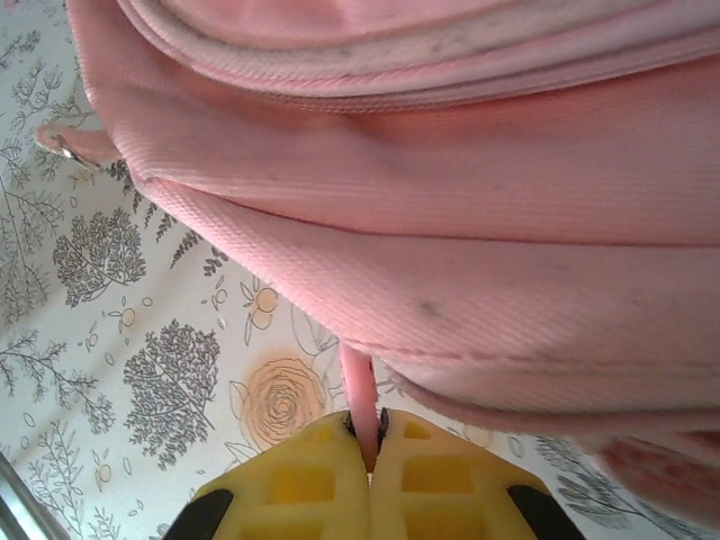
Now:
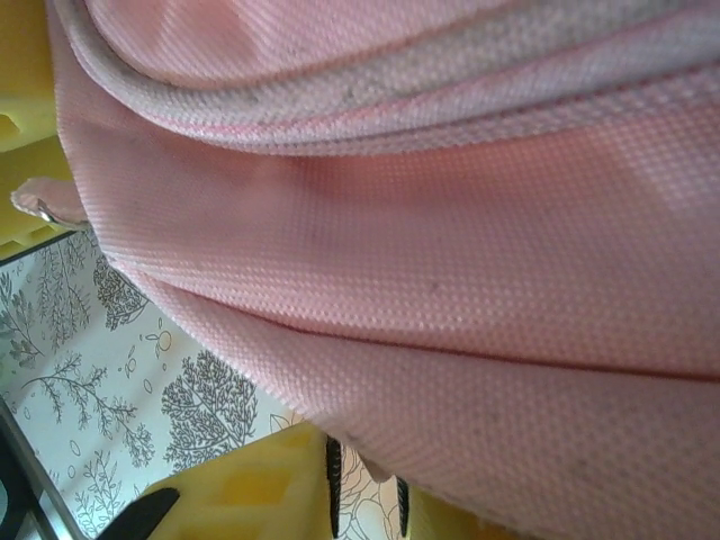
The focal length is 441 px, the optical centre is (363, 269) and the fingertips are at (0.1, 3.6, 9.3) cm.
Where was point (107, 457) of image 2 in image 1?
[64, 426]
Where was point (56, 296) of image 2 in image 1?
[10, 274]
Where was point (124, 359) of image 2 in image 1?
[85, 334]
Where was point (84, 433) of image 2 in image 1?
[40, 405]
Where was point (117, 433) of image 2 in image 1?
[76, 404]
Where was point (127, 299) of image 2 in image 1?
[89, 278]
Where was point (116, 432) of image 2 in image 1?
[75, 403]
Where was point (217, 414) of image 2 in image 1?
[179, 383]
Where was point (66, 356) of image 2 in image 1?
[21, 332]
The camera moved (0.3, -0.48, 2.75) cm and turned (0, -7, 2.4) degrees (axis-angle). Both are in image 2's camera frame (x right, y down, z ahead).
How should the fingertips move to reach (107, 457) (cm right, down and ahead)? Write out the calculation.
Match in image 1: (64, 426)
Lens distortion: small
With the camera's turn undone = (64, 426) rotated by (0, 7, -2.4) degrees = (143, 426)
Parallax in x = 143 − 107 = 36 px
Pixels from centre = 143 − 363 = -220 px
Depth = (focal length × move right − pixels from centre × move ahead) / parallax = (441 × 0.3 − (-220) × 2.75) / 36 = (132.3 − (-605)) / 36 = 737.3 / 36 = 20.5 cm
Right of the camera ≈ -12.1 cm
Down from the camera ≈ 8.9 cm
Offset = (right, down, depth) − fingertips = (-12.1, 8.9, 20.5) − (0.1, 3.6, 9.3) = (-12.2, 5.3, 11.2) cm
Is that point where the fingertips would close? no
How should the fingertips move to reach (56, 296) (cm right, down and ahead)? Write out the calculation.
Match in image 1: (10, 274)
Lens distortion: small
With the camera's turn undone = (10, 274) rotated by (0, 7, -2.4) degrees = (91, 286)
Parallax in x = 91 − 56 = 35 px
Pixels from centre = 91 − 363 = -272 px
Depth = (focal length × move right − pixels from centre × move ahead) / parallax = (441 × 0.3 − (-272) × 2.75) / 35 = (132.3 − (-748)) / 35 = 880.3 / 35 = 25.2 cm
Right of the camera ≈ -17.8 cm
Down from the camera ≈ 1.5 cm
Offset = (right, down, depth) − fingertips = (-17.8, 1.5, 25.2) − (0.1, 3.6, 9.3) = (-17.9, -2.1, 15.9) cm
Is that point where the fingertips would close? no
